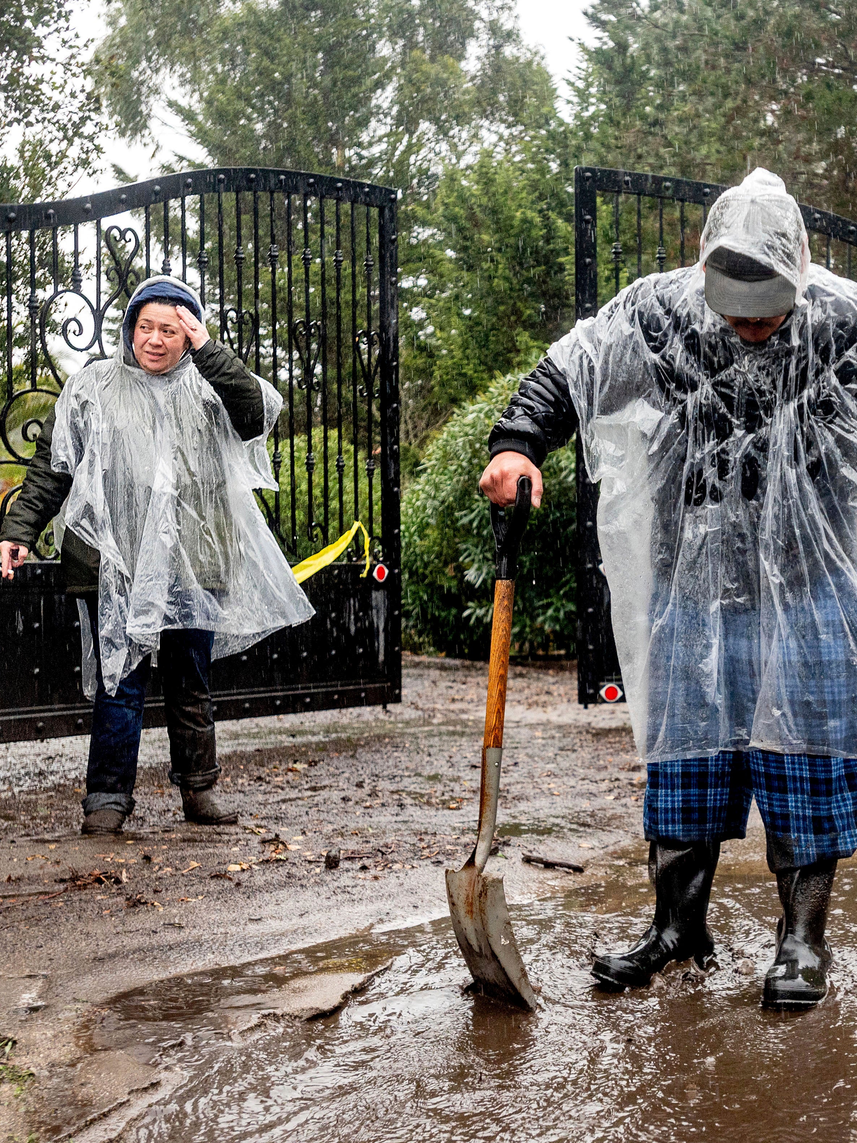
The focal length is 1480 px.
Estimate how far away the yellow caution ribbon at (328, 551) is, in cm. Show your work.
Endpoints: (297, 583), (368, 533)
True size ≈ 40.8 cm
Size in the image = √((368 - 297)² + (583 - 533)²) = 87 px
Depth = focal length · true size / size in the image = 1480 · 40.8 / 87 = 694.1 cm
